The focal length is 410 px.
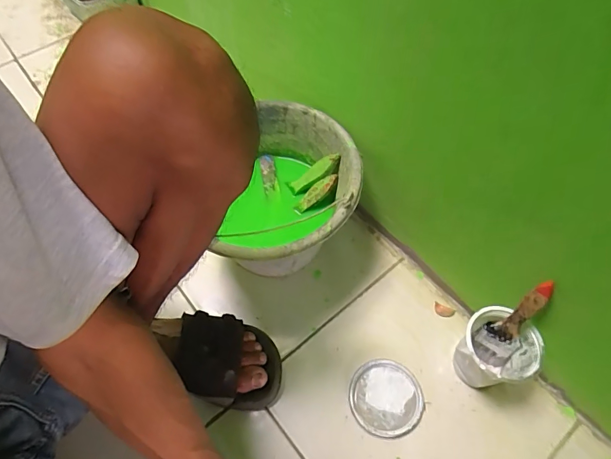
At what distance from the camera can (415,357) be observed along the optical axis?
57.0 centimetres

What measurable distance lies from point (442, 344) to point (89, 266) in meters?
0.479

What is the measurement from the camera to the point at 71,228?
253mm

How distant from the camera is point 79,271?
0.266 m

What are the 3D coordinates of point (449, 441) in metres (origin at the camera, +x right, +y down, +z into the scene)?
(0.183, 0.269, 0.519)

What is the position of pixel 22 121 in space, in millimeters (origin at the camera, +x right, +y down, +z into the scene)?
(-159, -60, 229)

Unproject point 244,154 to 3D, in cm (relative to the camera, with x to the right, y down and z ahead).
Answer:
(-3.9, -4.8, 26.0)

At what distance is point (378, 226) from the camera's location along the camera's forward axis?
2.190ft

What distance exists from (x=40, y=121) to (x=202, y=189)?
98 millimetres

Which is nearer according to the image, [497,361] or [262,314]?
[497,361]

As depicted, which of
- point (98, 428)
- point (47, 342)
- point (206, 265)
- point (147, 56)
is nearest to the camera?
point (147, 56)

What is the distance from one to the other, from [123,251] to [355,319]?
0.409 meters

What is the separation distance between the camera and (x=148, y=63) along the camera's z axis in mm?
201

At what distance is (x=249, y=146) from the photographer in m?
0.260

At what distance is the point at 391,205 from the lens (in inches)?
24.35

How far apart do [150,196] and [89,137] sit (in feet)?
0.170

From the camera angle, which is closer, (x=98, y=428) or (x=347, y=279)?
(x=98, y=428)

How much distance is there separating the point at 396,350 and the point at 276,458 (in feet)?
0.697

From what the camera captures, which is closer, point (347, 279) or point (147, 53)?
point (147, 53)

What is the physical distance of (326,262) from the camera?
653 millimetres

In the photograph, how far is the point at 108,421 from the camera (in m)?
0.327

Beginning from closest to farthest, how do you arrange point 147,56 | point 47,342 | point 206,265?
point 147,56 → point 47,342 → point 206,265

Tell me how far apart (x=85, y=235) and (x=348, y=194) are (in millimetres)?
319
